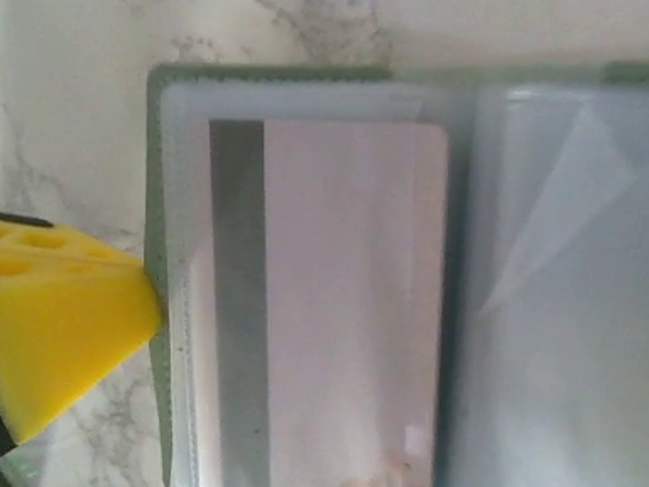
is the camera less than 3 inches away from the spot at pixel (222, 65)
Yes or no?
No

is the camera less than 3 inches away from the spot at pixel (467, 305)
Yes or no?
No

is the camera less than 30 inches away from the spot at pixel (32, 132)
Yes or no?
Yes

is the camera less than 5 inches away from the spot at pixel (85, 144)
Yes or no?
No

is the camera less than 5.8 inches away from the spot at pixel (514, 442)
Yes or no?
Yes

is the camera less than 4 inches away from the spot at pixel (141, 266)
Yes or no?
No

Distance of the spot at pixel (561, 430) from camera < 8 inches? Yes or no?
Yes

